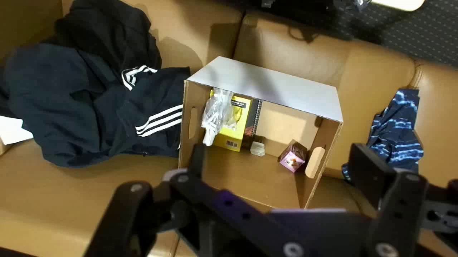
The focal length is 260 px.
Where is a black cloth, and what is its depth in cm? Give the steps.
Position in the image: (94, 96)
Edges: (54, 36), (150, 154)
Span in pixels = √((150 - 54)² + (154 - 36)²) = 152 px
Physical span ≈ 43.6 cm
Distance from the camera = focal length · physical span / span in pixels = 260 · 43.6 / 152 = 74.6 cm
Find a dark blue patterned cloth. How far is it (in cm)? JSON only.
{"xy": [393, 143], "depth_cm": 83.8}
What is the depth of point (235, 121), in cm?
83.9
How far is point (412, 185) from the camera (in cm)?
11.1
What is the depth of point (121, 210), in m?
0.094
